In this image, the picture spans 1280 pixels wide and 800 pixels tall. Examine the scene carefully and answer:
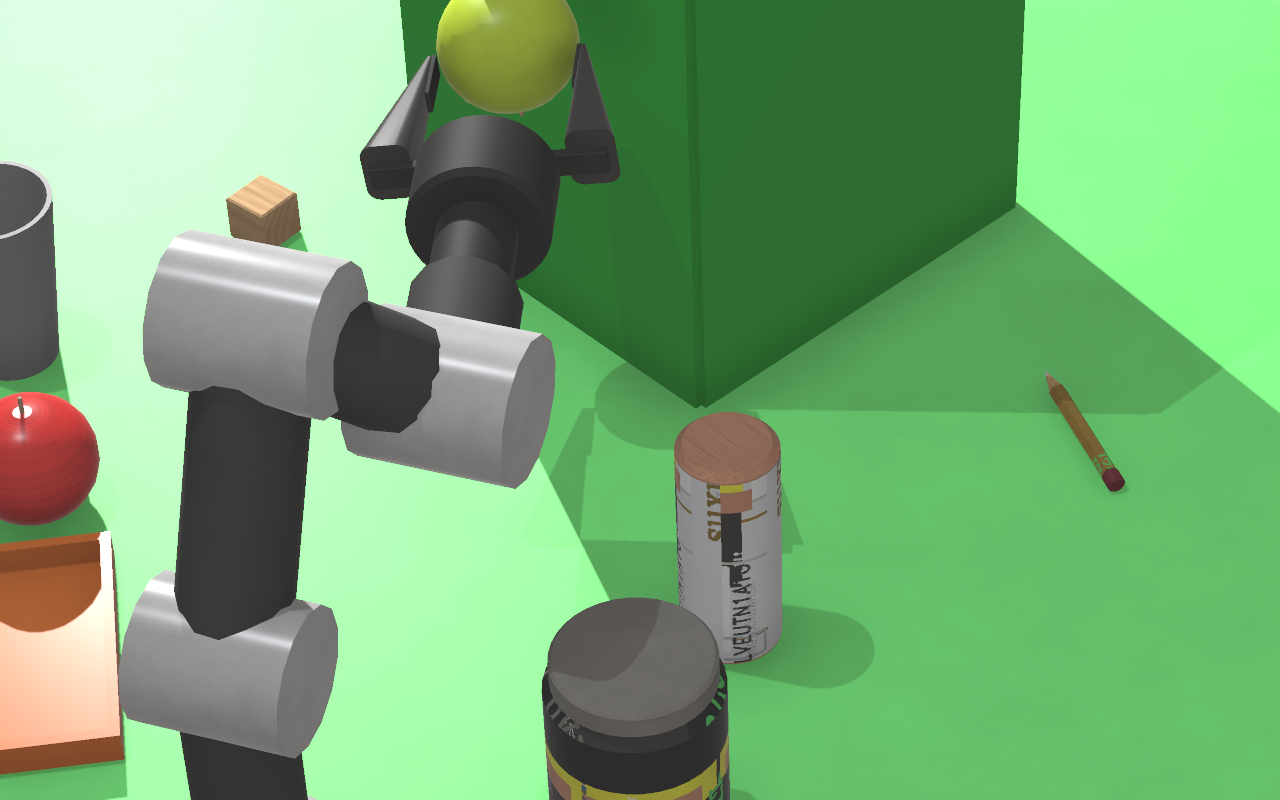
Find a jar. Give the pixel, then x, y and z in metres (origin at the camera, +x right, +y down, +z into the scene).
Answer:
[636,705], at (-0.002, 0.140, 1.711)

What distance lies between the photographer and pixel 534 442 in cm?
170.4

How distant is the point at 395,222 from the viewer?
2.198 m

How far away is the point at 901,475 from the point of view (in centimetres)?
202.0

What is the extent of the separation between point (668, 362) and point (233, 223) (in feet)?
0.959

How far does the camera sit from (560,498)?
2.015 metres

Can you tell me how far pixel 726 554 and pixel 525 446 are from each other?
201mm

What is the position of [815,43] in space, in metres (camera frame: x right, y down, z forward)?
(0.093, -0.189, 1.973)

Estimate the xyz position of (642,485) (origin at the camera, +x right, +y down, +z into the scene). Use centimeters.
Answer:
(0.1, 4.6, 202.0)

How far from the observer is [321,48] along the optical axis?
7.649 feet

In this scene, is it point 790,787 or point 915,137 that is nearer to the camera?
point 790,787

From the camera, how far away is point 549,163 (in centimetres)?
181.0

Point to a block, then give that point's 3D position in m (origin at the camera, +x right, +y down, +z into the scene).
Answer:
(263, 212), at (-0.219, -0.109, 2.162)

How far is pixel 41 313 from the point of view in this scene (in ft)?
6.820

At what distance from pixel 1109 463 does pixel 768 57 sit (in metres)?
0.289

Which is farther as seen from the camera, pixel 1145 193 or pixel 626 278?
pixel 1145 193

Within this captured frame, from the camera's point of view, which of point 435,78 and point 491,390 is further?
point 435,78

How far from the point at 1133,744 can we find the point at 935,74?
0.414 m

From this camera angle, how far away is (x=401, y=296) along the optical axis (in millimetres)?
2147
